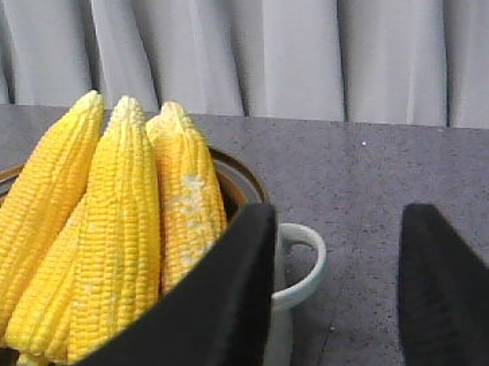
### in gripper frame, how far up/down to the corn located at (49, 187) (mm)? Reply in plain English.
The gripper's vertical error to the corn located at (49, 187), expressed in its own frame, is 157mm down.

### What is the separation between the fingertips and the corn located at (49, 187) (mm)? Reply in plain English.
Right now, the corn located at (49, 187) is 395mm from the gripper tips.

